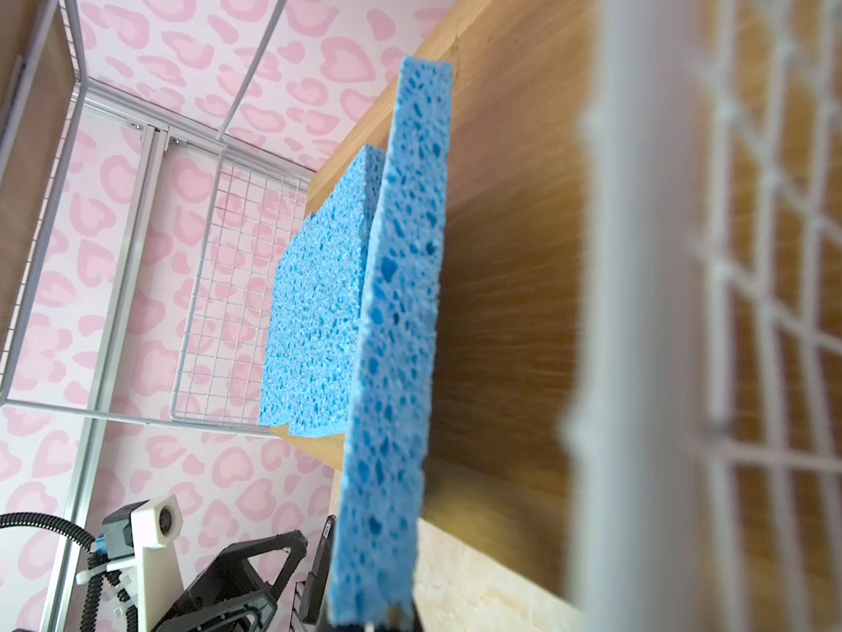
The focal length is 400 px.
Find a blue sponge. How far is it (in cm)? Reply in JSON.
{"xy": [387, 434], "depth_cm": 7.1}
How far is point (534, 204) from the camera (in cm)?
11.1
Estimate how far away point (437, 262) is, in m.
0.083
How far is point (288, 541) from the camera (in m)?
0.351
